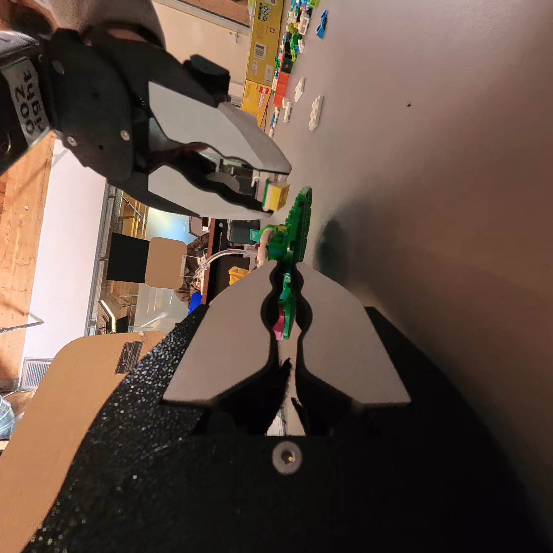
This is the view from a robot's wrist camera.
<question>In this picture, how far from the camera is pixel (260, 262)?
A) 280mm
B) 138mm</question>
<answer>B</answer>
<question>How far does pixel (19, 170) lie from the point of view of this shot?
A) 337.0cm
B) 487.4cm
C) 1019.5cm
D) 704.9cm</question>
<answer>A</answer>
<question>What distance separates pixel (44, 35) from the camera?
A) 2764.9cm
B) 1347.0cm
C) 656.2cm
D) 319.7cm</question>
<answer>D</answer>
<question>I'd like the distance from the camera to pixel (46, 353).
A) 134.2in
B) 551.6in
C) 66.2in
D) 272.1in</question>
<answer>A</answer>
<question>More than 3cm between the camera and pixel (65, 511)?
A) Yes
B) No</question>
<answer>A</answer>
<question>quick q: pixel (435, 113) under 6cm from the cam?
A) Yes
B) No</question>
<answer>B</answer>
